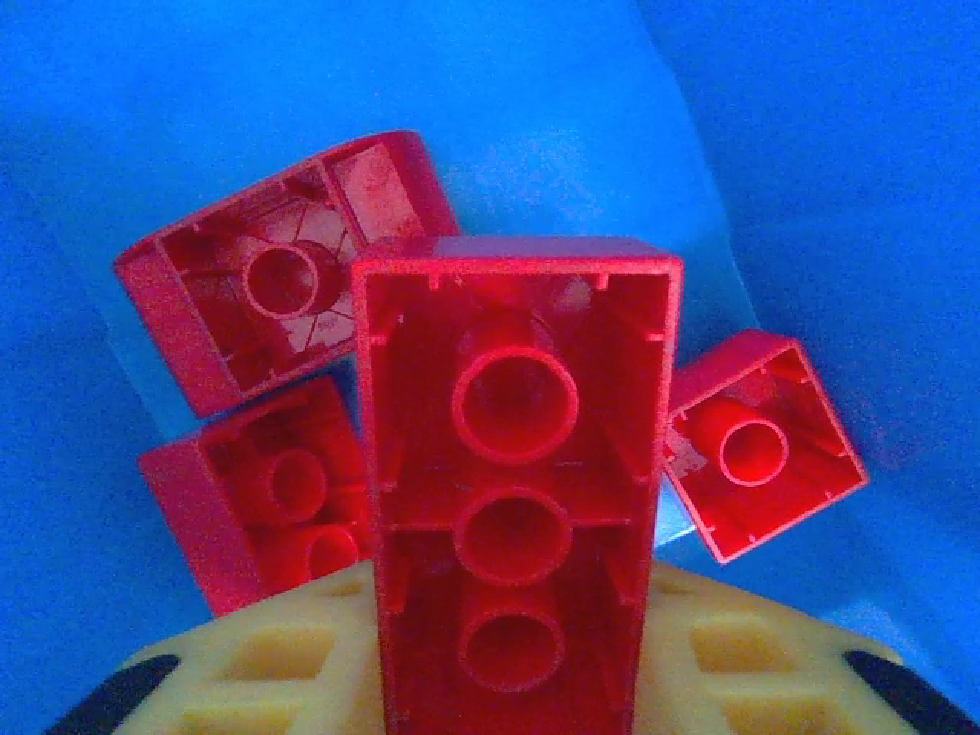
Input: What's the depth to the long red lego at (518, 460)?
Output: 6.3 cm
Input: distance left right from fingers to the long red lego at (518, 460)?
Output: 0.1 cm right
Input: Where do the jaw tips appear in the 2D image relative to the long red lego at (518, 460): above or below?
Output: Below
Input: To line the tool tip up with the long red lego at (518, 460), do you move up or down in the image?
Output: Up
